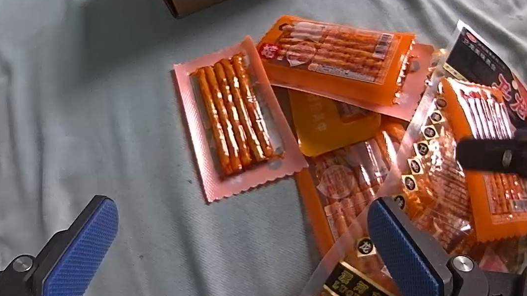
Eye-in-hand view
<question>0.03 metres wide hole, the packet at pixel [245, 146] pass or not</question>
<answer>No</answer>
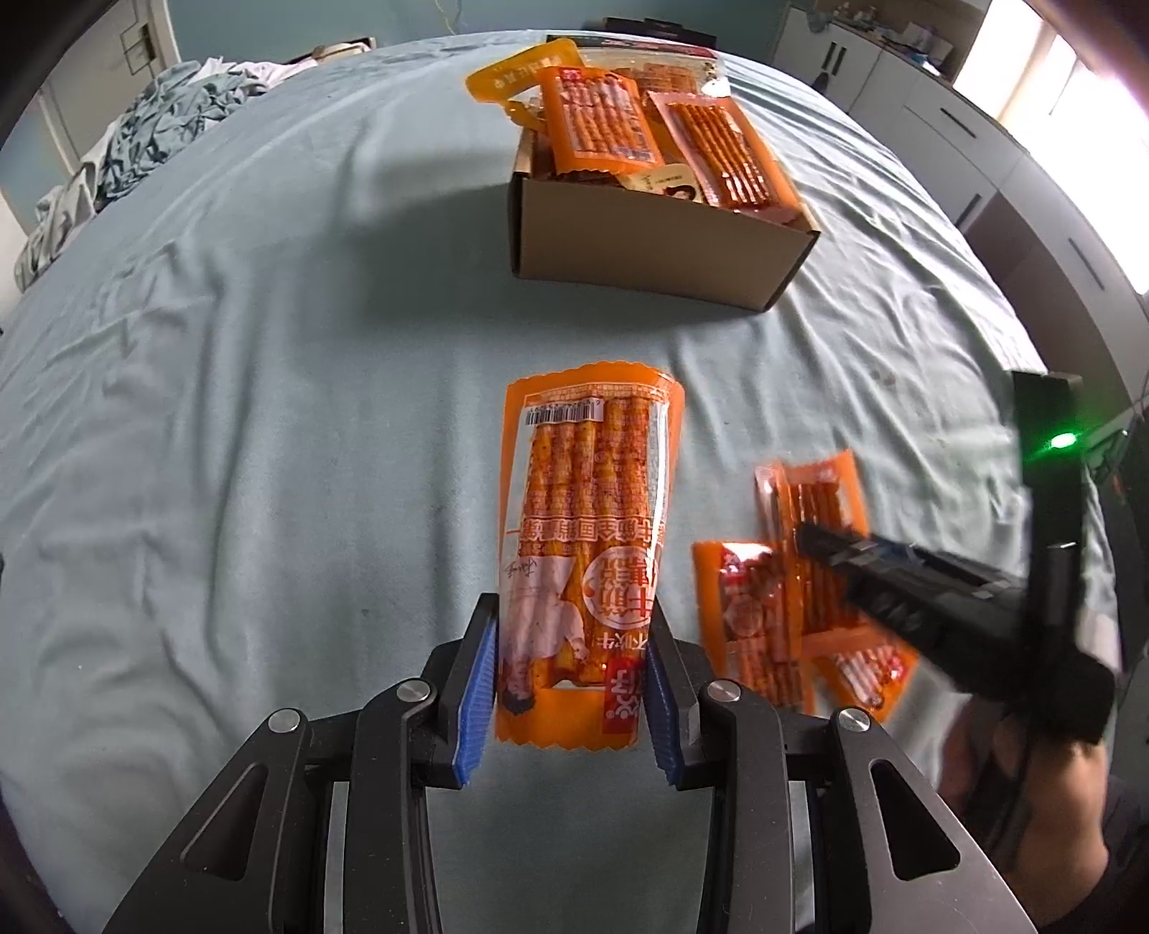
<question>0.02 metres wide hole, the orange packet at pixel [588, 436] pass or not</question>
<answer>No</answer>
